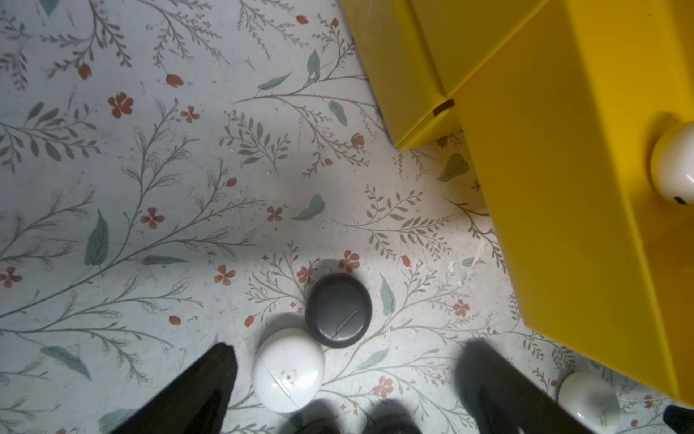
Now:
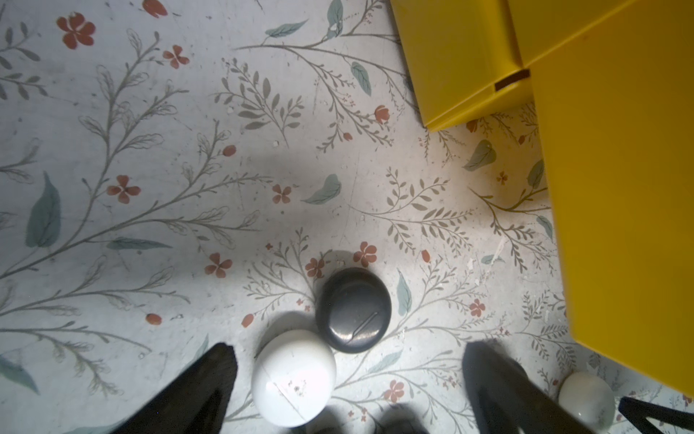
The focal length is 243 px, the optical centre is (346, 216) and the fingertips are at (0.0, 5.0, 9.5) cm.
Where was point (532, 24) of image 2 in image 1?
[446, 65]
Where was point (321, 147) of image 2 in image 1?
[306, 173]
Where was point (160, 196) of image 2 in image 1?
[179, 221]
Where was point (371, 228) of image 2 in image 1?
[353, 238]
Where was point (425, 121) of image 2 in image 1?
[395, 143]
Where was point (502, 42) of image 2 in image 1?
[429, 78]
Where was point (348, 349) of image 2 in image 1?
[333, 344]
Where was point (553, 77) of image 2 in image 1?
[472, 105]
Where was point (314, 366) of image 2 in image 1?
[303, 359]
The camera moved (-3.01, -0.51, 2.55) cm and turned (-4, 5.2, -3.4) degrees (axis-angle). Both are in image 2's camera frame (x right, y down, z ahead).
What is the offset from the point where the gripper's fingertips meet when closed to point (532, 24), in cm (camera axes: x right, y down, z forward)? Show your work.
In image 1: (446, 65)
Lens distortion: small
Corrected for the turn = (446, 65) rotated by (4, -5.2, 3.4) degrees = (434, 52)
Shift in x = 434 - 532 = -98 px
Pixels from centre = 434 - 346 = 88 px
Depth = (focal length × move right - pixels from centre × move ahead) / shift = (243 × (-3.01) - 88 × 2.55) / (-98) = (-731.43 - 224.4) / (-98) = -955.83 / (-98) = 9.8 cm
Right of the camera ≈ 7.5 cm
Down from the camera ≈ -7.2 cm
From the fingertips = (right, down, depth) - fingertips = (7.5, -7.2, 9.8) - (0.0, 5.0, 9.5) = (7.5, -12.2, 0.3) cm
Would closing now pinch that exact spot? no
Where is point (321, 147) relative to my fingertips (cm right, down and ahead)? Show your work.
In image 1: (306, 173)
Lens distortion: small
Corrected for the turn = (306, 173) rotated by (4, -5.2, 3.4) degrees = (285, 151)
Shift in x = 285 - 321 = -36 px
Pixels from centre = 285 - 346 = -61 px
Depth = (focal length × move right - pixels from centre × move ahead) / shift = (243 × (-3.01) - (-61) × 2.55) / (-36) = (-731.43 - (-155.55)) / (-36) = -575.88 / (-36) = 16.0 cm
Right of the camera ≈ -1.6 cm
Down from the camera ≈ -4.2 cm
From the fingertips = (right, down, depth) - fingertips = (-1.6, -4.2, 16.0) - (0.0, 5.0, 9.5) = (-1.6, -9.2, 6.5) cm
Would closing now pinch that exact spot? no
